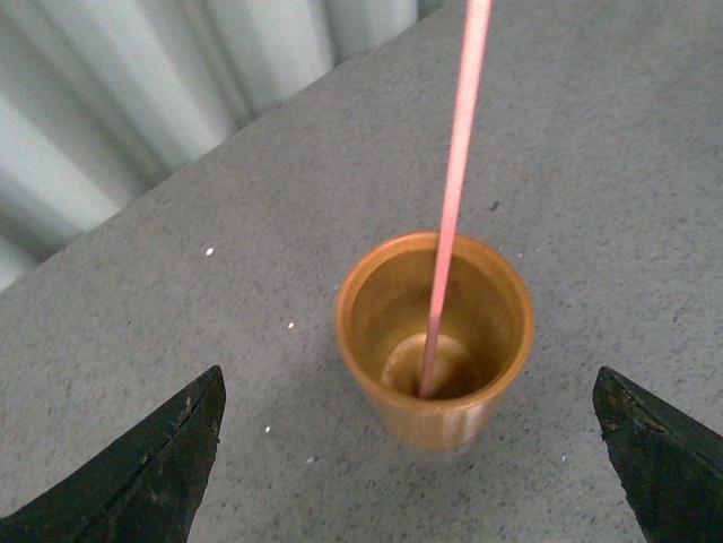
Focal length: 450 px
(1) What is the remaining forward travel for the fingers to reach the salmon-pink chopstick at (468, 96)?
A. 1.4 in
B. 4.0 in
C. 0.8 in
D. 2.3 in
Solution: B. 4.0 in
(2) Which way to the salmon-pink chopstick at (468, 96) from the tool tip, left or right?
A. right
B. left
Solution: A. right
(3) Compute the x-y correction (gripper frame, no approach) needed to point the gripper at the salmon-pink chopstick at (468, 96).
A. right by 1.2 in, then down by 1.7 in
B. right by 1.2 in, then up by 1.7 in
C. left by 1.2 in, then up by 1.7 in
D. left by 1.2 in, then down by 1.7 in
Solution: B. right by 1.2 in, then up by 1.7 in
